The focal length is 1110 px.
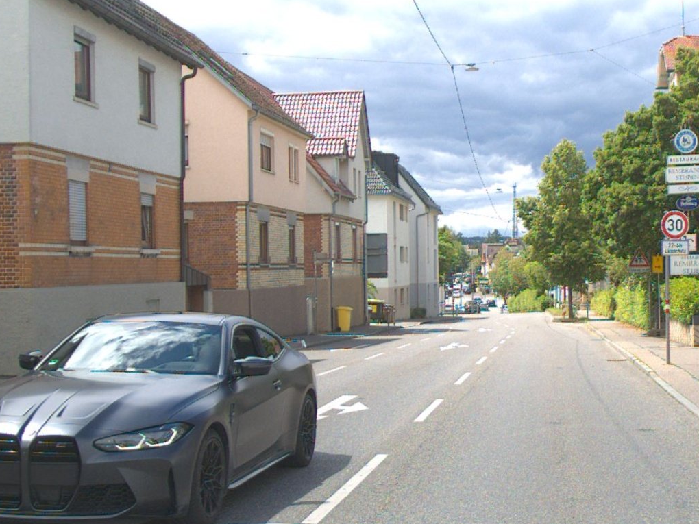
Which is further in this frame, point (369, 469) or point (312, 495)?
point (369, 469)

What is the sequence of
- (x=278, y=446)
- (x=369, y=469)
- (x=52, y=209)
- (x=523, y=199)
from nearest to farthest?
1. (x=278, y=446)
2. (x=369, y=469)
3. (x=52, y=209)
4. (x=523, y=199)

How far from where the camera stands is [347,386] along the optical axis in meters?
19.9

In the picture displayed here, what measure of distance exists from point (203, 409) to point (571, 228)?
64166mm

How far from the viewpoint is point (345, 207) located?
175ft

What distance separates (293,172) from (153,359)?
110 ft

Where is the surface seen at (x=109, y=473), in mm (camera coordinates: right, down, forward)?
(-1497, 1271, 7128)

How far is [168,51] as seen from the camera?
1110 inches

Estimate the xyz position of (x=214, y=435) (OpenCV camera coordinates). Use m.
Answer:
(-0.93, 1.16, 7.84)

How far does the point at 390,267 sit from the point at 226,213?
36.2 m

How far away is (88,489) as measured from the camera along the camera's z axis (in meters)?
7.14

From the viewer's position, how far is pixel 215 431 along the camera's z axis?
316 inches

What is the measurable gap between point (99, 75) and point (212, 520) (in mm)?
19110

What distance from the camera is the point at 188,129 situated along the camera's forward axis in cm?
3730

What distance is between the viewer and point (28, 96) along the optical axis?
2217cm

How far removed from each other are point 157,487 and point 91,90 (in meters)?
19.2

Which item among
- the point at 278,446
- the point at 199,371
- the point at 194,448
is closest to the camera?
the point at 194,448

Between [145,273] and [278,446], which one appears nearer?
[278,446]

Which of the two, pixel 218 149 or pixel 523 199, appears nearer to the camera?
pixel 218 149

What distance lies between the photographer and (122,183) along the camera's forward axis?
1049 inches

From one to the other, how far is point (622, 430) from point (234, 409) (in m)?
6.21

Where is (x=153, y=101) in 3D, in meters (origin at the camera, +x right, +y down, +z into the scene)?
(-4.90, -3.87, 28.80)

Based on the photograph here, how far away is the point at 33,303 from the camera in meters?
22.2
